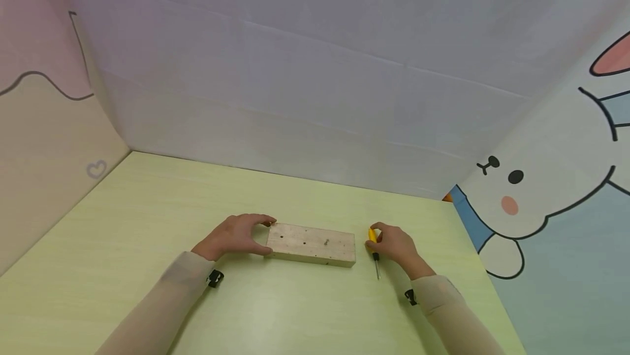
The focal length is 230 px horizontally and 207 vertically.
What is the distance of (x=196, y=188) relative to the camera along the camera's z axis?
1.963 feet

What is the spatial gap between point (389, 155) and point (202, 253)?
51.1cm

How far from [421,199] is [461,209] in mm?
115

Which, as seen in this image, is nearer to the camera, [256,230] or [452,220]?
[256,230]

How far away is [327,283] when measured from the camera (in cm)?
48.8

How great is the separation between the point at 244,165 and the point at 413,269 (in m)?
0.50

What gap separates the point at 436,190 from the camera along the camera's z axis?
0.75m

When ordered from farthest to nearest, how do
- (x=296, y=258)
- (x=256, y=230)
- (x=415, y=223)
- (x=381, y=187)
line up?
(x=381, y=187) → (x=415, y=223) → (x=256, y=230) → (x=296, y=258)

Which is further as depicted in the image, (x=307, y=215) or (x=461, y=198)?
(x=461, y=198)

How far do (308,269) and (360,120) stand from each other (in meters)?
0.40

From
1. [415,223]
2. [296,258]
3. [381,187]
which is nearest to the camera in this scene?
[296,258]

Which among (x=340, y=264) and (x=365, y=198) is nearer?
(x=340, y=264)

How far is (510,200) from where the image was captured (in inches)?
22.24

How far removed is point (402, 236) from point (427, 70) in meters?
0.39

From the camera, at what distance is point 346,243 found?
54.1 centimetres

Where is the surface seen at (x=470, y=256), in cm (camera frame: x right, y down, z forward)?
(40.0, 22.8, 60.9)

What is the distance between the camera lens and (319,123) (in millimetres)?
572

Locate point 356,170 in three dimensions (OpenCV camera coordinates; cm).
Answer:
(11.7, -2.2, 67.9)

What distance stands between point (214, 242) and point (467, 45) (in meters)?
0.63

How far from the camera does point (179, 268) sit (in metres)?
0.37

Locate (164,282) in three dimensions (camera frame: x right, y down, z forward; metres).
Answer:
(-0.229, 0.174, 0.354)

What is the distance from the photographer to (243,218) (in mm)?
487

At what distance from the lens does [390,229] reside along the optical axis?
533 mm
